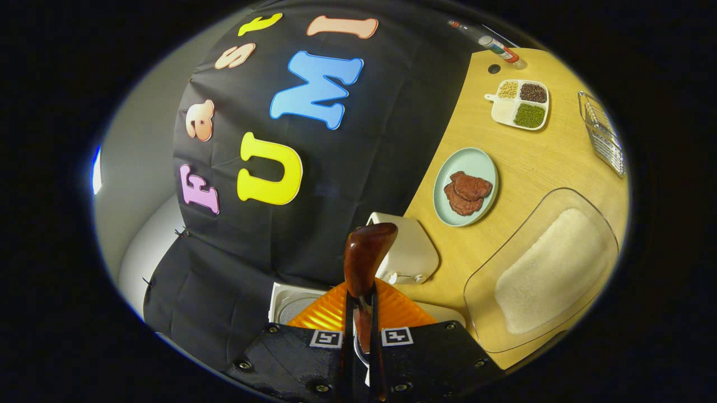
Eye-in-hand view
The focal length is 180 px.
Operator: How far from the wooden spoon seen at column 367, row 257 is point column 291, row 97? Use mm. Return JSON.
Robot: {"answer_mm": 718}
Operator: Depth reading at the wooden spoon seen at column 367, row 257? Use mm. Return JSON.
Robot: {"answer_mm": 94}
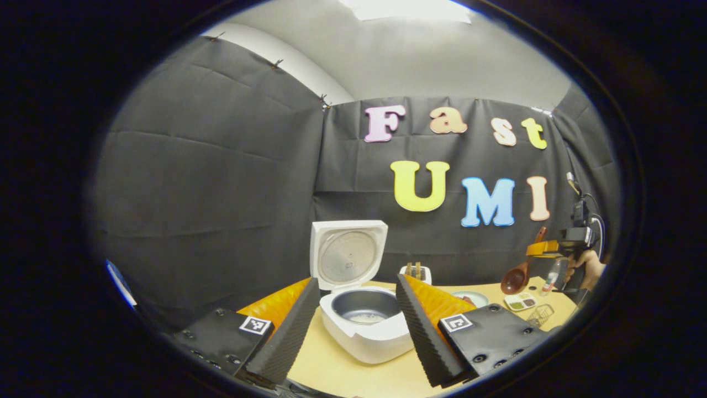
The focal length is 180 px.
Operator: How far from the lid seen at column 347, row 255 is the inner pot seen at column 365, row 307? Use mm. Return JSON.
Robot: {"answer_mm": 280}
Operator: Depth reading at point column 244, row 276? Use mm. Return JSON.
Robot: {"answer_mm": 703}
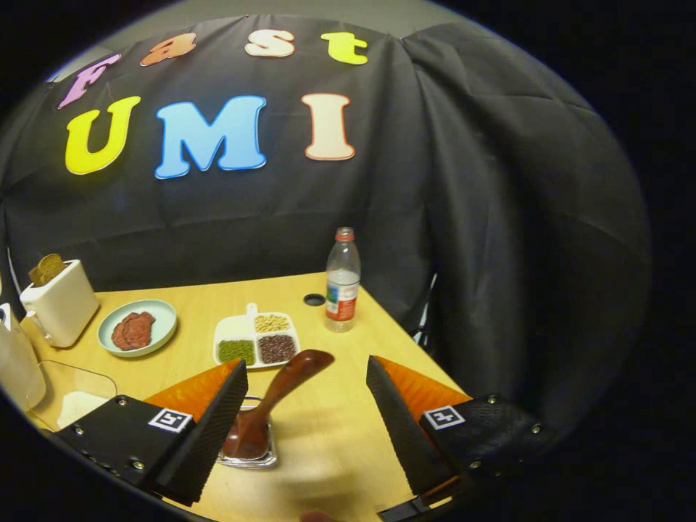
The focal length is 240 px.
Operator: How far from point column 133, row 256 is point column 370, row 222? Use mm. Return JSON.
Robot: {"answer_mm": 823}
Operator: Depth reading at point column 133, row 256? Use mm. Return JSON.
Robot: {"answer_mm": 518}
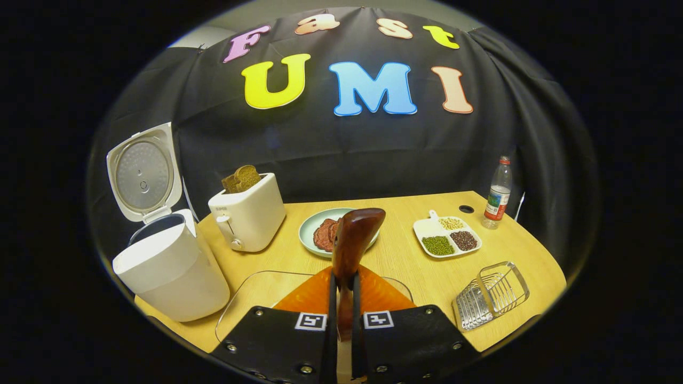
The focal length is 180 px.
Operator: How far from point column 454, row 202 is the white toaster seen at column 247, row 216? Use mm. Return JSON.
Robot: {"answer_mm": 652}
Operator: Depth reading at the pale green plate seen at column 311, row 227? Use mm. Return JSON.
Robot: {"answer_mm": 463}
